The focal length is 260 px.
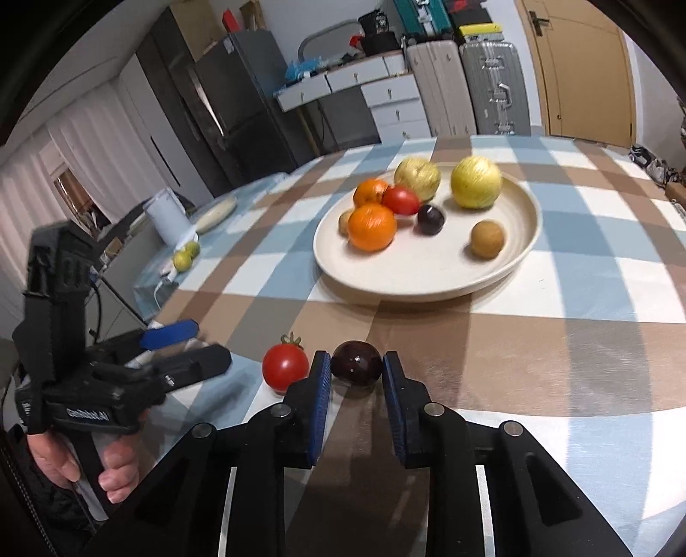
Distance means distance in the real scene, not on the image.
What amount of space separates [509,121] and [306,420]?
1.731m

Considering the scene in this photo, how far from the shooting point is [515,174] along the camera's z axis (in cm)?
25.4

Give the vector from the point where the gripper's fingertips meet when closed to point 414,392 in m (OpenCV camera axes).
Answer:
(0.021, -0.001, -0.039)

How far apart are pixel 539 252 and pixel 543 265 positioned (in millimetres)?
15

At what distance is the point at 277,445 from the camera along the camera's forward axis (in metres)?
0.066

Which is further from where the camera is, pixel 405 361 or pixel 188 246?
pixel 188 246

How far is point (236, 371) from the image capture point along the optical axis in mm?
191

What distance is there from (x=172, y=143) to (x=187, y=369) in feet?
10.719

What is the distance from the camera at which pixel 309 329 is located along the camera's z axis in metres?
0.197

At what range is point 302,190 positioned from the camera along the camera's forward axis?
1.386 feet

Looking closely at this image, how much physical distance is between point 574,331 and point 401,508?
0.141 meters

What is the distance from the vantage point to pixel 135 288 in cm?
81.7

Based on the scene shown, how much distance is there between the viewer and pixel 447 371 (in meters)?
0.139

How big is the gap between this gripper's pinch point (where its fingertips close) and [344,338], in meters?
0.052

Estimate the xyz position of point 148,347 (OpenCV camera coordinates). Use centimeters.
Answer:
(-17.9, 4.4, 17.2)

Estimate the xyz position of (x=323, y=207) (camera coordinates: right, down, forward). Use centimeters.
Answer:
(-4.2, -12.0, 33.9)

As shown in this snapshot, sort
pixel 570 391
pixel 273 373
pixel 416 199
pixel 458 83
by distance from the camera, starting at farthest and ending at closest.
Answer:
pixel 458 83
pixel 416 199
pixel 273 373
pixel 570 391

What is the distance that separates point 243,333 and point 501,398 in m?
0.207

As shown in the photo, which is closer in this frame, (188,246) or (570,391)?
(570,391)

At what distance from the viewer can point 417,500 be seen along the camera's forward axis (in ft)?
0.316

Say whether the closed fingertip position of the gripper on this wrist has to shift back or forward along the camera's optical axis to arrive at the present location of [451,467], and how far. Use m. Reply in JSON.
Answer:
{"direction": "back", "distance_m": 0.076}

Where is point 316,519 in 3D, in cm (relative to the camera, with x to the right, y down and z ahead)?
(-2.0, 11.8, 10.1)

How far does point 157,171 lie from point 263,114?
78.45 inches

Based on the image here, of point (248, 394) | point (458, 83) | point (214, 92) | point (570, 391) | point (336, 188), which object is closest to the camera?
point (570, 391)

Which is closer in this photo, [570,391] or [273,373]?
[570,391]

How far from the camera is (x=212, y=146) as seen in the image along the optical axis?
78.69 inches

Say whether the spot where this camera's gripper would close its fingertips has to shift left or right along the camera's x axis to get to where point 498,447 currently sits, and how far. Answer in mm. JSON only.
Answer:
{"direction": "right", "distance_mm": 44}
